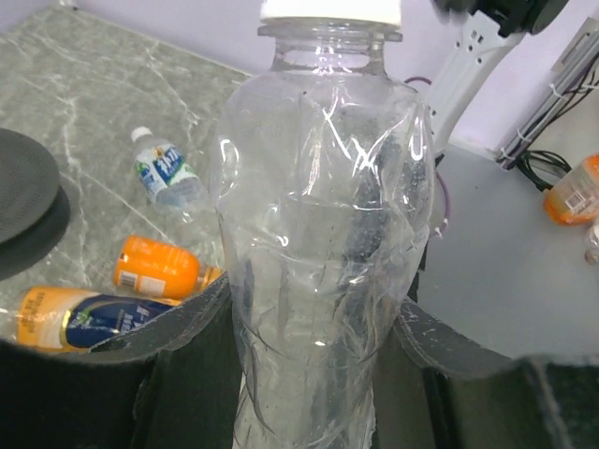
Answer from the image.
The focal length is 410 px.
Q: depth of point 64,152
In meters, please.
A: ~0.627 meters
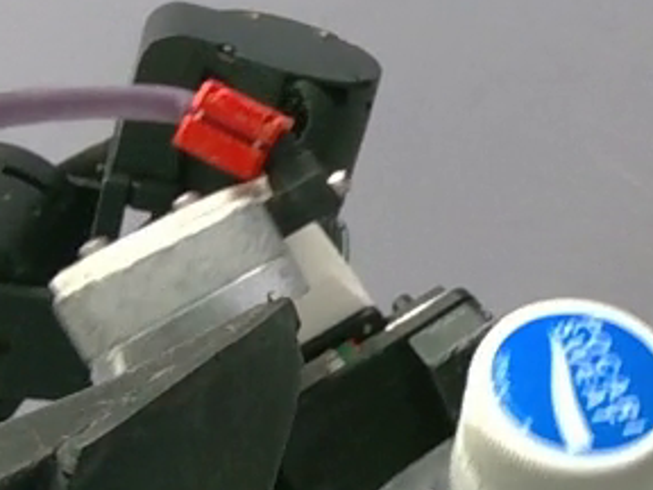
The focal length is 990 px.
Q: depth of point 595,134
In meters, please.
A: ~0.626 meters
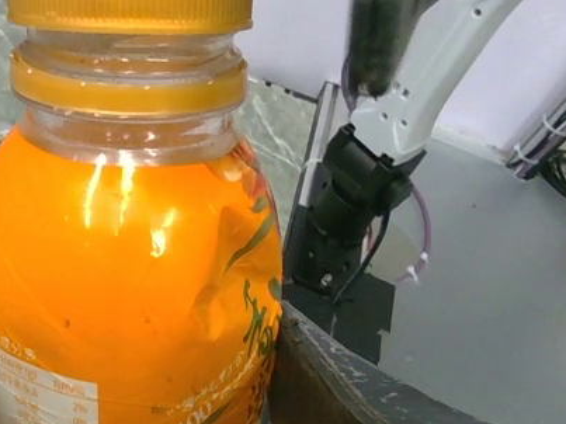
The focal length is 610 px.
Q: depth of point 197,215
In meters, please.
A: ~0.095 meters
